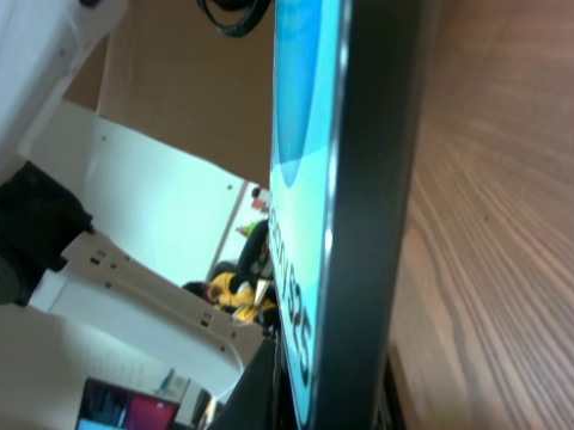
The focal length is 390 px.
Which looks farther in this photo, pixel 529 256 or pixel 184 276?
pixel 184 276

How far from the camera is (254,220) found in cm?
256.8

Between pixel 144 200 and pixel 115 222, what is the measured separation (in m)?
0.277

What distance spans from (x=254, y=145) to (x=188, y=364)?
576 millimetres

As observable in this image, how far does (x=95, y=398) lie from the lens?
1.319m

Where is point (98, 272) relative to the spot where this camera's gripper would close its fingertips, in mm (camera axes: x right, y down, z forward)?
(-148, 10, 208)

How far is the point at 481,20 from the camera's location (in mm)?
560

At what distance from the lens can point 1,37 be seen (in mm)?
207

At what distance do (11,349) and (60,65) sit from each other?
328.1 cm

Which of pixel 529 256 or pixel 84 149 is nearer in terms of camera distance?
pixel 529 256

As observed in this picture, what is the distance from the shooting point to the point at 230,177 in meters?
2.496

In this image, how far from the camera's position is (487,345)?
12.41 inches

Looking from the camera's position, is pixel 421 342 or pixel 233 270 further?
pixel 233 270

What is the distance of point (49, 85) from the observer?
0.751 ft

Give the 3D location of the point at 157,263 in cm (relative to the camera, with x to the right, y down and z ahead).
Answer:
(-91.1, 34.1, 275.5)

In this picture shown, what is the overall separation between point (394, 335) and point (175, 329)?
27.3 cm

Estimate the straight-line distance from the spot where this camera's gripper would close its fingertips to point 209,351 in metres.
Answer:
0.253

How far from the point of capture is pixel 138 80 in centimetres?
77.5

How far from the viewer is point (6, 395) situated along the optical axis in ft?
9.362

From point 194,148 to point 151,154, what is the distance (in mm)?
1777

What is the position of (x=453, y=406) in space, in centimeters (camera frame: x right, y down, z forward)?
(14.3, 16.5, 32.6)

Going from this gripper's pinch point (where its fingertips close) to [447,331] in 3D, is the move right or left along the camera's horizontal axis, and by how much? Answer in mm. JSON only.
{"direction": "right", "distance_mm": 154}

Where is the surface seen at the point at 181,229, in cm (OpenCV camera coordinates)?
(-71.6, 10.2, 265.5)

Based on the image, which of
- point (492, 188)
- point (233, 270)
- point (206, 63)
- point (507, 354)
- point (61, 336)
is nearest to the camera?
point (507, 354)

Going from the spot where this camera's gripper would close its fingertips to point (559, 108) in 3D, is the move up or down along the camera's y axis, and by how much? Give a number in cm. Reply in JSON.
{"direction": "up", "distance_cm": 13.0}

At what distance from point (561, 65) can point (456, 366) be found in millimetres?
297

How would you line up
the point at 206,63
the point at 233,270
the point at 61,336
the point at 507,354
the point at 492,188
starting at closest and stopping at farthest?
the point at 507,354 → the point at 492,188 → the point at 206,63 → the point at 233,270 → the point at 61,336
